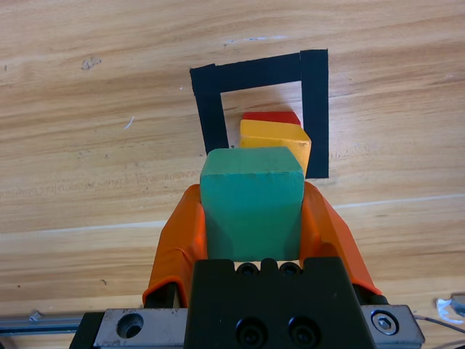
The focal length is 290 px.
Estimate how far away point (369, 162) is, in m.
0.24
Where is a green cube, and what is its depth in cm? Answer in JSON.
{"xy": [252, 211], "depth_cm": 12.1}
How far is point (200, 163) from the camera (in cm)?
24.7
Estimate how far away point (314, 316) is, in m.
0.06
